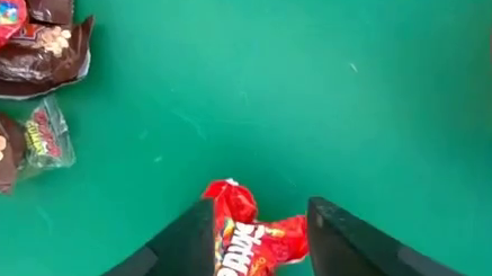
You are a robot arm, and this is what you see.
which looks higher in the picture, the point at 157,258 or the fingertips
The fingertips.

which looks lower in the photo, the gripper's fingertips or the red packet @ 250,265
The red packet @ 250,265.

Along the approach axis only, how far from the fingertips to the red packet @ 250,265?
About 48 mm.

